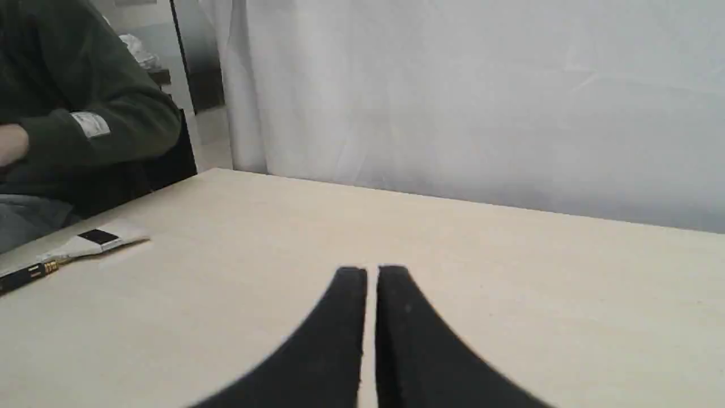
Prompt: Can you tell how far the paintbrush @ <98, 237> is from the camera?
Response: approximately 739 mm

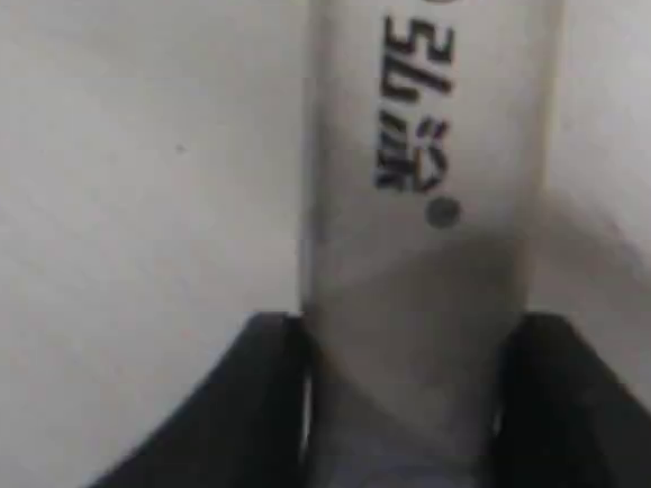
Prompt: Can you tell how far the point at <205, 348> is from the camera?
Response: approximately 148 mm

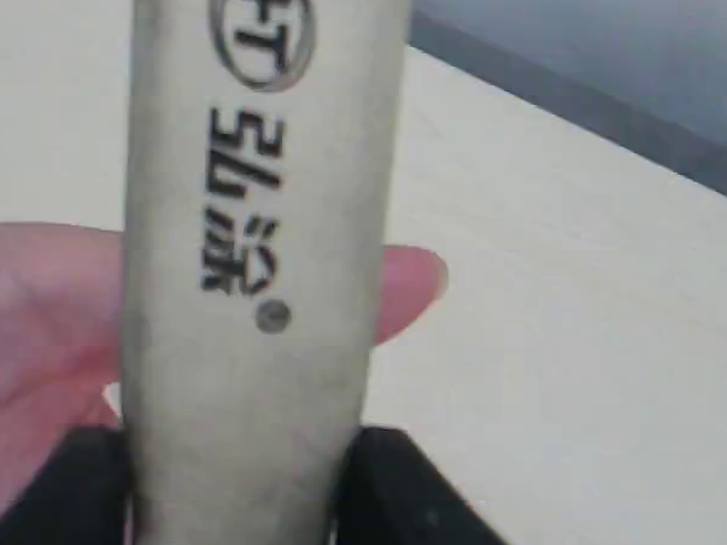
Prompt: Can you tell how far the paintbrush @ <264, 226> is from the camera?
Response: approximately 95 mm

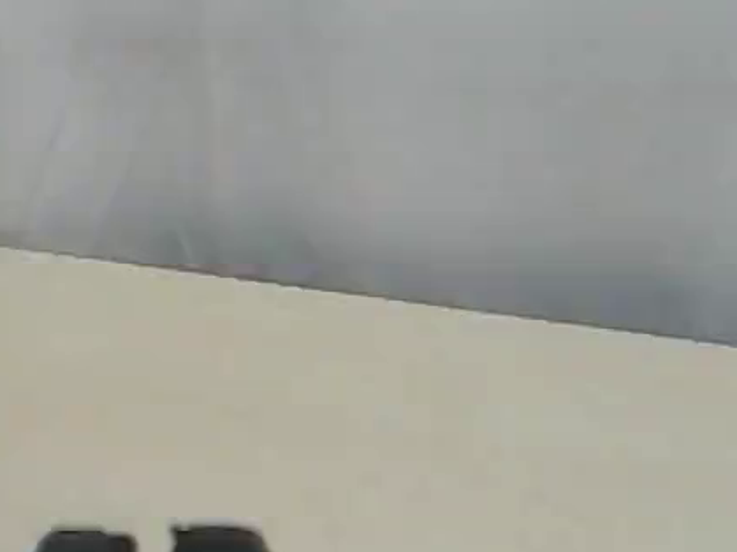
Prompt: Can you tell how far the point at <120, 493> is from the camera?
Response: approximately 609 mm

